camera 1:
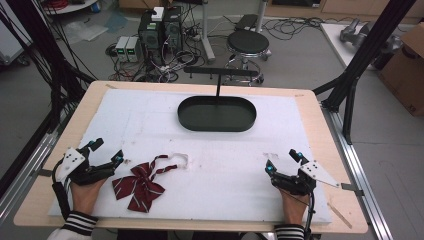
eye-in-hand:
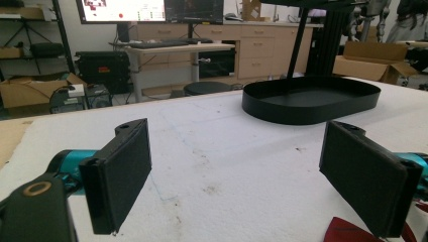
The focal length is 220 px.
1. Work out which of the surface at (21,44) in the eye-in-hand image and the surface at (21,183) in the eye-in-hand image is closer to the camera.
The surface at (21,183) in the eye-in-hand image
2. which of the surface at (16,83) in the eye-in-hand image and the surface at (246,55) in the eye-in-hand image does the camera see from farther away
The surface at (246,55) in the eye-in-hand image
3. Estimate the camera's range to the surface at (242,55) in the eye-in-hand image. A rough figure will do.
Around 3.1 meters
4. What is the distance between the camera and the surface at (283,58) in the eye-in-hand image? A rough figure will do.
Around 3.4 meters
